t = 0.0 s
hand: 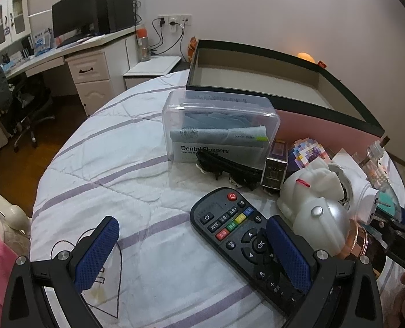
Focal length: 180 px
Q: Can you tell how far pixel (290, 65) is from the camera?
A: 30.5 cm.
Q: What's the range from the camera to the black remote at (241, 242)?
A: 10.6 cm.
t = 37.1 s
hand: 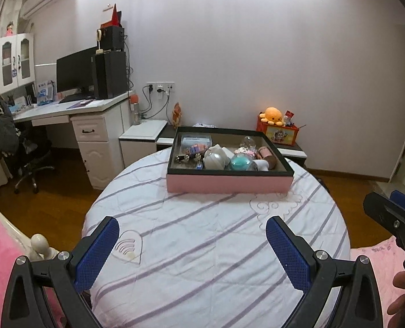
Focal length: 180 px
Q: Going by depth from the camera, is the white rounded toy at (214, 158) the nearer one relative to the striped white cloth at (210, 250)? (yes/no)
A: No.
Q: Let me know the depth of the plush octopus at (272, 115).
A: 126.5 cm.
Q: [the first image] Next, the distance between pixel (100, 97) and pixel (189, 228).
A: 111.4 cm.
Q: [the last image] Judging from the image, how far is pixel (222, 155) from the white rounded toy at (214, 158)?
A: 3.7 cm.
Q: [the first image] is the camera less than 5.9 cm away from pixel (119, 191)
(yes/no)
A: No.
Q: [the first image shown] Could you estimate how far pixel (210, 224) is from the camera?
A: 11.1 cm.
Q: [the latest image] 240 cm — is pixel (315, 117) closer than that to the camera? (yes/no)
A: Yes.
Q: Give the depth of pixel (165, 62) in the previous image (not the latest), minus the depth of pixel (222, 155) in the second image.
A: 67.2 cm.
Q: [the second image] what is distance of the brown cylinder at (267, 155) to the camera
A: 44.4 cm.
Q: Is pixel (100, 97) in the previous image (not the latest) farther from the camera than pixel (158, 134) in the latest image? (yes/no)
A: No.
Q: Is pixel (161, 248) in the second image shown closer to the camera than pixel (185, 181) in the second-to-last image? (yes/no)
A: No.
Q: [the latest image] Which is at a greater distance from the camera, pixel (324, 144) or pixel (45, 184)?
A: Pixel (324, 144).
